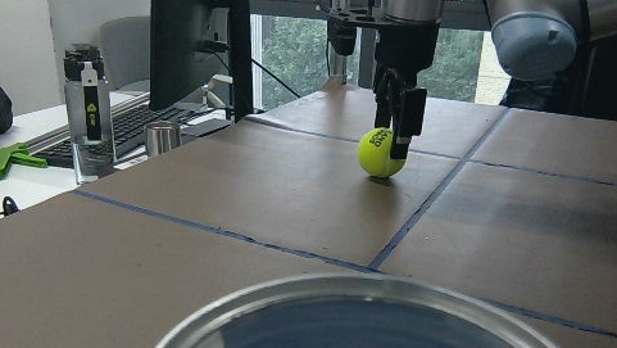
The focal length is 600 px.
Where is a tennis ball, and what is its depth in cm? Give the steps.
Location: (375, 144)
Opposite edges: (369, 132), (389, 177)
Size in the image = √((389 - 369)² + (177 - 132)²) = 49 px
Physical size ≈ 6.5 cm
Distance = focal length · physical size / size in the image = 600 · 6.5 / 49 = 79.6 cm
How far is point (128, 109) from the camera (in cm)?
145.5
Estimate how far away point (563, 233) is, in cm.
66.8
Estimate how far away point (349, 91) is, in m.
1.329
